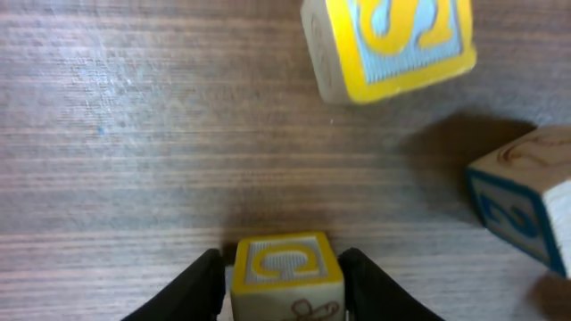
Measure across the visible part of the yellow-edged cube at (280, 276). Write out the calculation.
Actual span ≈ 3.0 cm
Edge pixels: (232, 276), (343, 276)
Span in pixels = 343 - 232 = 111 px
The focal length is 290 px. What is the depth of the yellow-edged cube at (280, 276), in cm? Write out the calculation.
Depth = focal length · actual span / span in pixels = 290 · 3.0 / 111 = 7.8 cm
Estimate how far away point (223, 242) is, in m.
0.102
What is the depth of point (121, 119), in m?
0.091
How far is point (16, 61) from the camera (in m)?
0.086
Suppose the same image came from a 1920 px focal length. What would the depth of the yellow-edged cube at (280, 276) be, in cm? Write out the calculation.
Depth = focal length · actual span / span in pixels = 1920 · 3.0 / 111 = 51.9 cm
